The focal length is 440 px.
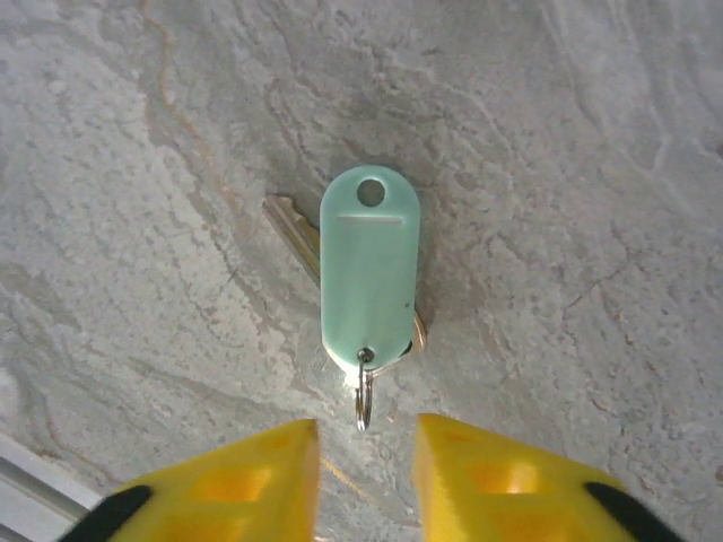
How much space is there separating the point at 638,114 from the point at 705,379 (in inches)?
2.85

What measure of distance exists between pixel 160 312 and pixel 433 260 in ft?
0.23

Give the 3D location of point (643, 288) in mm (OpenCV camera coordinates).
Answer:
(66, 4, 104)

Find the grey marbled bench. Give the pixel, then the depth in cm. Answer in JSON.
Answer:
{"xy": [589, 158], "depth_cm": 9.2}

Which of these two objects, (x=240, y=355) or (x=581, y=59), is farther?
(x=240, y=355)

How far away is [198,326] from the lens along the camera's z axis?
0.11m

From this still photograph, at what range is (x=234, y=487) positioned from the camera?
0.241 ft

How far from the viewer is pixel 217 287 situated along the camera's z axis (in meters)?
0.11

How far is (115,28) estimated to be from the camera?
87 mm

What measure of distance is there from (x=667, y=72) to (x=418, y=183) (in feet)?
0.17

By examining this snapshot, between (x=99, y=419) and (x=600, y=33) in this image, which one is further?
(x=99, y=419)

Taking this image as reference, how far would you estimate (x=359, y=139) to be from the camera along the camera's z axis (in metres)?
0.09

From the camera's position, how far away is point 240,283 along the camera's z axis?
4.26 inches

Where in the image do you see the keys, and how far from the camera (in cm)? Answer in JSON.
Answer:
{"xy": [368, 270], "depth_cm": 10.1}

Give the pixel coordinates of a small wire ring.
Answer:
(362, 402)

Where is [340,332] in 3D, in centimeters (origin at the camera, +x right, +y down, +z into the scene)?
(-0.5, 1.5, 10.6)

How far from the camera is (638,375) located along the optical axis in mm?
113

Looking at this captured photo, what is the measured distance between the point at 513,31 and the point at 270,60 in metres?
0.05

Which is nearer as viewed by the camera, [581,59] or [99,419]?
[581,59]

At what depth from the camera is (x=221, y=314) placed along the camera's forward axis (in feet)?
0.37
